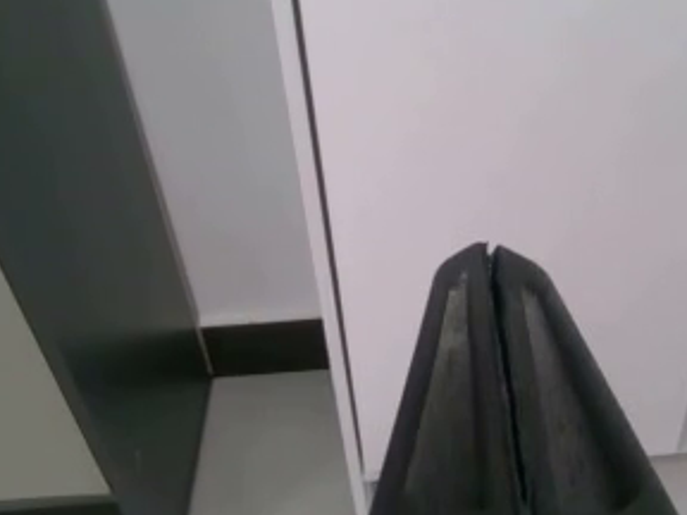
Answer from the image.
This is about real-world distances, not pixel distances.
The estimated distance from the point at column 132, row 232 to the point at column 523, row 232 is 14.9 inches.
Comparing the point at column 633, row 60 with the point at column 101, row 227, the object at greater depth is the point at column 101, row 227.
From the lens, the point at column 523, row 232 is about 18.0 inches away.
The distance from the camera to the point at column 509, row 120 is 16.4 inches.
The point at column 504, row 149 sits 16.8 inches from the camera.
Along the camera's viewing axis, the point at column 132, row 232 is 27.6 inches out.
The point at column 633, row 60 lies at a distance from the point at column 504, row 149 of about 3.2 inches.
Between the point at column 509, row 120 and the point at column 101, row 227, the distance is 13.8 inches.
